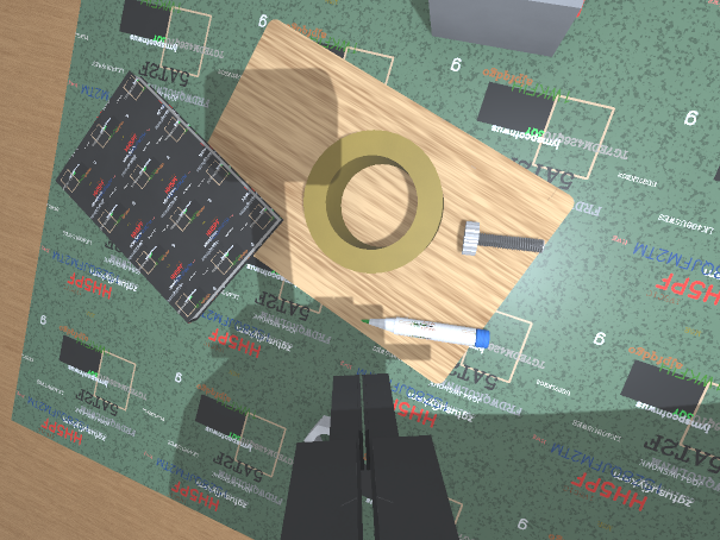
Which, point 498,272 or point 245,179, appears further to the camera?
point 245,179

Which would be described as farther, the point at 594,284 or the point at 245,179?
the point at 245,179

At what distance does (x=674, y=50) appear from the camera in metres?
0.303

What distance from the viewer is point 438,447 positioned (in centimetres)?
37.9

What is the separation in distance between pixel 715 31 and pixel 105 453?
0.718 meters

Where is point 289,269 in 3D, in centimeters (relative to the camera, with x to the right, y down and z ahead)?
(-7.0, -0.1, 39.2)

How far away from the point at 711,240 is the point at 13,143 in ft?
6.753

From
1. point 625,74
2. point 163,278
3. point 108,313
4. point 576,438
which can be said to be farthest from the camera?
point 108,313

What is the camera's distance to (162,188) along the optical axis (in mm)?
396

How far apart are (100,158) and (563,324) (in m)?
0.479

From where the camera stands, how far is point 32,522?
1.699 metres

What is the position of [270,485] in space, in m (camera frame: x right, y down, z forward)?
(-0.095, 0.231, 0.425)

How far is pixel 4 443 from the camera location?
1.687m

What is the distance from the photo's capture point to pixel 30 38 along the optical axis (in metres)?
1.446

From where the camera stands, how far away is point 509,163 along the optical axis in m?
0.337

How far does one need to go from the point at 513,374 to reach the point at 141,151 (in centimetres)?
42.0

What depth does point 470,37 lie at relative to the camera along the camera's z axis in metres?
0.326
